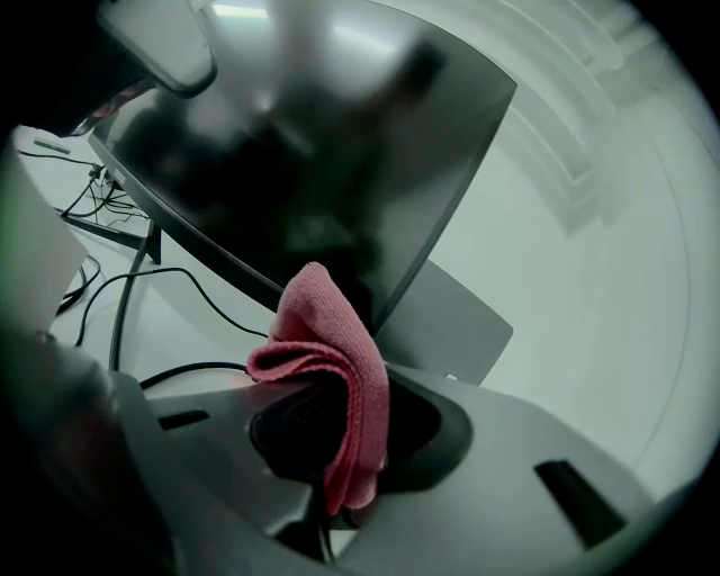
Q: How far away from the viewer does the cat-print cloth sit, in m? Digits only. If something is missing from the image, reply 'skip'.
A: skip
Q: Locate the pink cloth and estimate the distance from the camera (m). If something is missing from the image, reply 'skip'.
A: <367, 394>, 0.077 meters
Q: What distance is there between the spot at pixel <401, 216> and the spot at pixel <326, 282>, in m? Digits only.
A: 0.066
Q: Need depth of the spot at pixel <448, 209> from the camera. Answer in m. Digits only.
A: 0.107
